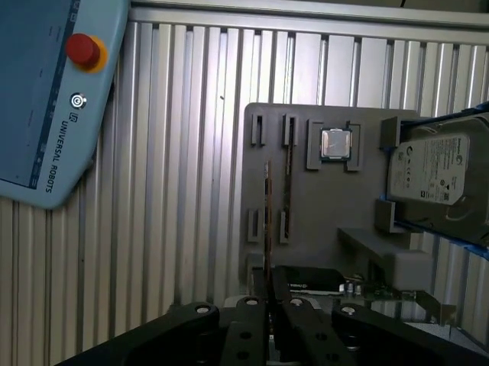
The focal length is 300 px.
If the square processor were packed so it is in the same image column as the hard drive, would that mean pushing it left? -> no
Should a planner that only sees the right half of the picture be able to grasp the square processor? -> yes
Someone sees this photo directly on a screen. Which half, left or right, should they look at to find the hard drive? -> right
